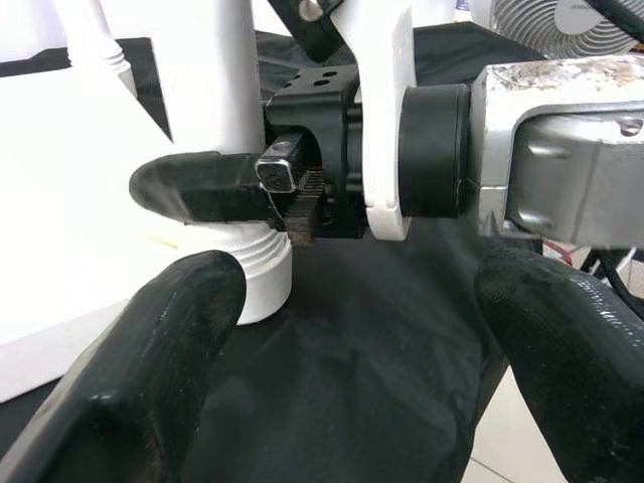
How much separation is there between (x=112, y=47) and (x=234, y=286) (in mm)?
384

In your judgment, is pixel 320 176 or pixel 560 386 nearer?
pixel 560 386

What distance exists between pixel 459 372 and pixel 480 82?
146 millimetres

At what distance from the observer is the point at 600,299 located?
0.069 meters

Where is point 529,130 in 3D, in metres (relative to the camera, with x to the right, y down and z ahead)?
(0.056, -0.030, 0.112)

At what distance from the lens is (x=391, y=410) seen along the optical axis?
0.195m

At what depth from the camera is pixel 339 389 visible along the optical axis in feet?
0.664

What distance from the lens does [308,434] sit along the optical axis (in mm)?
185

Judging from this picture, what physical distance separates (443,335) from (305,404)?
8.5 cm

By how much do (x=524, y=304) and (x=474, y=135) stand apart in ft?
0.204

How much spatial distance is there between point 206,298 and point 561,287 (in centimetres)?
6.5

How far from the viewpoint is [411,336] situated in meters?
0.228

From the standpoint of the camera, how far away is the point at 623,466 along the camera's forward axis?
6.1cm

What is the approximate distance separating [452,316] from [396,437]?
8.0 centimetres

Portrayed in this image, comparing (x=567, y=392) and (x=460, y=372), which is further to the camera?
(x=460, y=372)

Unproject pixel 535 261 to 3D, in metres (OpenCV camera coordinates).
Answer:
(0.042, 0.004, 0.082)

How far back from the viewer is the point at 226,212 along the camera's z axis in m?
0.154

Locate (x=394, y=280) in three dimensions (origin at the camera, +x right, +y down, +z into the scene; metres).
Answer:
(0.044, 0.025, 0.259)

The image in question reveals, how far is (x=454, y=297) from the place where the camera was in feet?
0.813

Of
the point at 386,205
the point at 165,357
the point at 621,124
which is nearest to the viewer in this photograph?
the point at 165,357

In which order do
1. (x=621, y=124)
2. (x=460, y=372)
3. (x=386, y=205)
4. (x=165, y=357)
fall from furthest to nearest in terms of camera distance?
(x=460, y=372) > (x=386, y=205) > (x=621, y=124) > (x=165, y=357)

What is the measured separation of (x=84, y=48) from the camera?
373mm

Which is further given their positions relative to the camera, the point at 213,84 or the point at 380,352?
the point at 380,352
